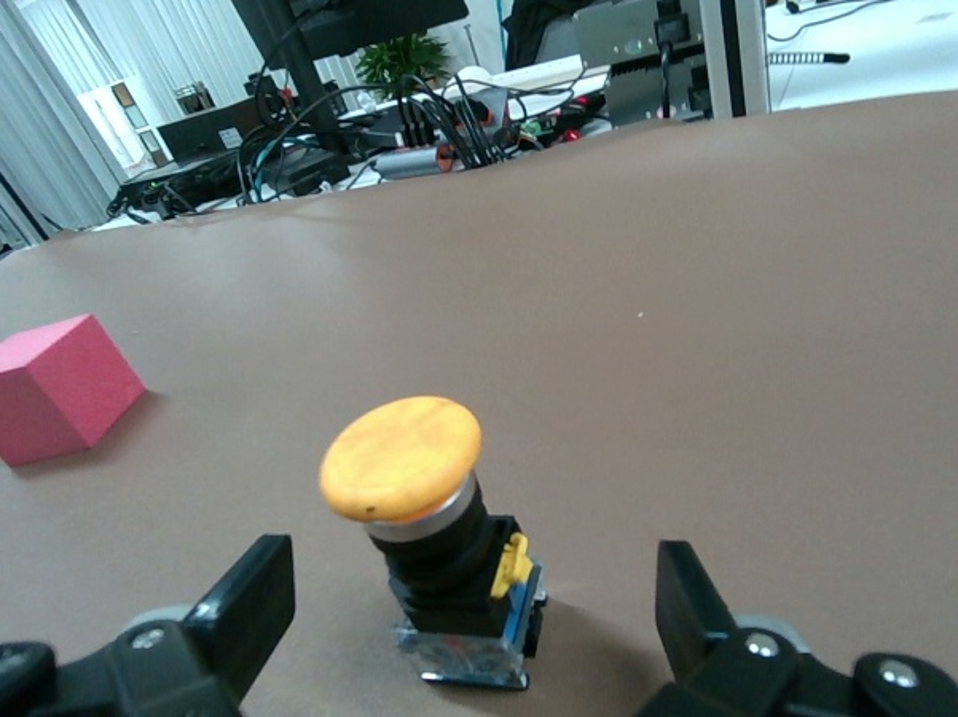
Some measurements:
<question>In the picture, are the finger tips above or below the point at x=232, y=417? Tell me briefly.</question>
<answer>In the picture, the finger tips are below the point at x=232, y=417.</answer>
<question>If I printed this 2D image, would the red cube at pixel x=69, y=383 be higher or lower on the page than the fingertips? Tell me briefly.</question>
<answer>In the 2D image, the red cube at pixel x=69, y=383 appears higher than the fingertips.</answer>
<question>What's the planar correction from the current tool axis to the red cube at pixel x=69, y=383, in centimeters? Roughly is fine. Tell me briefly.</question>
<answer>Shift 24 centimeters left and 2 centimeters up.</answer>
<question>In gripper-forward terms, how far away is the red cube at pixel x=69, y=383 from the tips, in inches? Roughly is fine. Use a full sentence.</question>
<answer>For the fingertips to be even with the red cube at pixel x=69, y=383, the arm must advance 7 inches.</answer>
